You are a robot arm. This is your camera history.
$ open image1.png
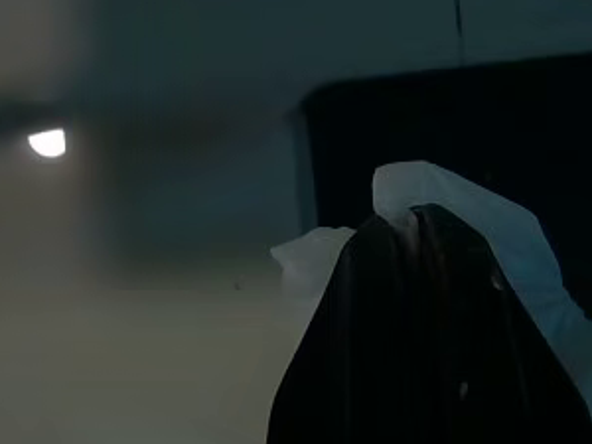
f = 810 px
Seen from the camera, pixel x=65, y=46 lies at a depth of 77.4 cm.
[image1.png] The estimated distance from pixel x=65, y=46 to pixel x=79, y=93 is 5.0 cm.
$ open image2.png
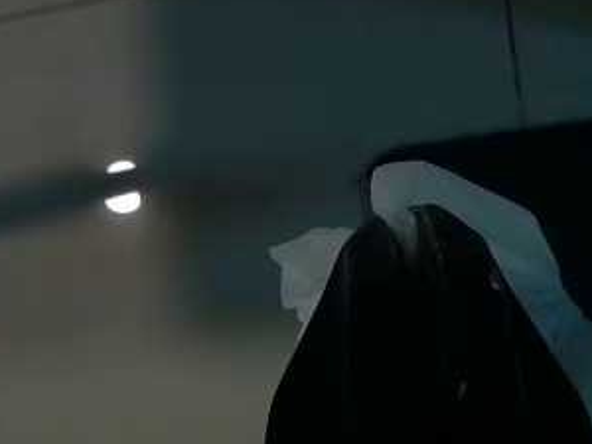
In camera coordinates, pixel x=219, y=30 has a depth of 81.3 cm.
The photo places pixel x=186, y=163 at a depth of 82.0 cm.
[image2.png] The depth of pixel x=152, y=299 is 82.9 cm.
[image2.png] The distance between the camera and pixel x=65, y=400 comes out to 85.7 cm.
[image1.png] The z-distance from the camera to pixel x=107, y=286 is 76.6 cm.
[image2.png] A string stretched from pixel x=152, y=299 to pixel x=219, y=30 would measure 28.1 cm.
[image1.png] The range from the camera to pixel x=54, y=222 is 78.0 cm.
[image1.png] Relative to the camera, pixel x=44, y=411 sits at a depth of 78.9 cm.
